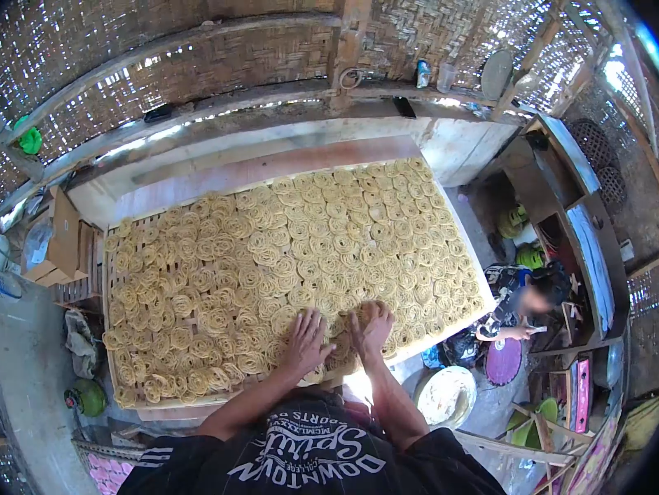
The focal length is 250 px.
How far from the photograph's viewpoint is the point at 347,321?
0.630 meters

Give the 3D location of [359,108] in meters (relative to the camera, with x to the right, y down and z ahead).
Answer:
(0.125, -0.544, 0.885)

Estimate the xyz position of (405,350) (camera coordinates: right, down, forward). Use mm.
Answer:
(207, 277, 621)

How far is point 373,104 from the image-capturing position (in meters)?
0.925

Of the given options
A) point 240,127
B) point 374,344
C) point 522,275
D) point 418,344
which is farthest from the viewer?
point 522,275

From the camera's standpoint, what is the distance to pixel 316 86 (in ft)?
2.574

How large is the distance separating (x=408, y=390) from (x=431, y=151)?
1.316m

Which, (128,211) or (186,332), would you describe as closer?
(186,332)

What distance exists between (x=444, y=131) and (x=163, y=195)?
1304mm

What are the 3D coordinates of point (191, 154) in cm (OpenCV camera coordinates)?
(-49.2, -33.7, 76.7)

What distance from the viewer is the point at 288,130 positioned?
835mm

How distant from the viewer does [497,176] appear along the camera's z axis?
1689mm

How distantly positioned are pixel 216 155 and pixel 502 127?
5.227 feet

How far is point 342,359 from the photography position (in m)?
0.594

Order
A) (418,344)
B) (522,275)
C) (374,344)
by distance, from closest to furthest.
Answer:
(374,344) < (418,344) < (522,275)

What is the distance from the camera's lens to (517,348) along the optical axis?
112.0 centimetres

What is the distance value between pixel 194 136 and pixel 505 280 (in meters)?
1.427

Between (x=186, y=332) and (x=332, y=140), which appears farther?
(x=332, y=140)

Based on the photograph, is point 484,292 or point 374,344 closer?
point 374,344

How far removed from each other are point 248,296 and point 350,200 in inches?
16.27

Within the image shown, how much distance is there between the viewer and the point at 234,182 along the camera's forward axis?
748mm

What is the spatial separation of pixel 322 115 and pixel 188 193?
0.545 m

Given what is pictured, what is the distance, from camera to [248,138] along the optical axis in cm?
81.5
